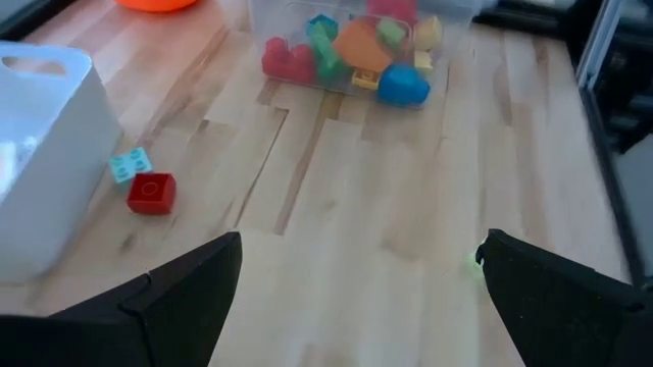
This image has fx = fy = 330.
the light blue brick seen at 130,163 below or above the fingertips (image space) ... above
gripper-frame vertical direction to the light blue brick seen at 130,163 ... down
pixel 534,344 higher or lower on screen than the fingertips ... lower
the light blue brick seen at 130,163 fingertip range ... 28 centimetres
